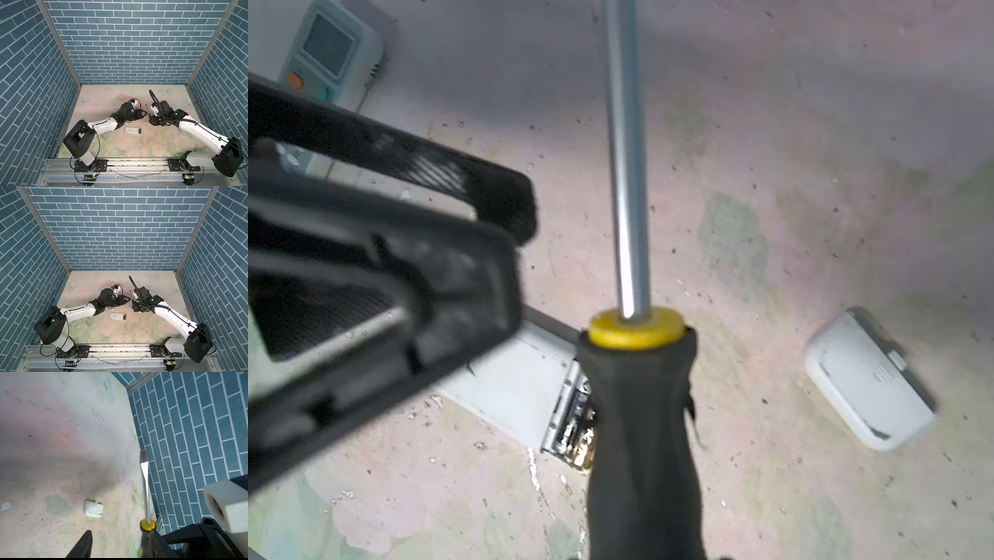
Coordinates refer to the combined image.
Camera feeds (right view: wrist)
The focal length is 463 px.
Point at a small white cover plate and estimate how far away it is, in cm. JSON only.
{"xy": [870, 380], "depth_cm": 19.8}
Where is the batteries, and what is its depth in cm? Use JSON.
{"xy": [575, 422], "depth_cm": 23.7}
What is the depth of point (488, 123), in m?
0.264
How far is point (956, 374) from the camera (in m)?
0.197
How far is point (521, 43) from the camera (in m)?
0.257
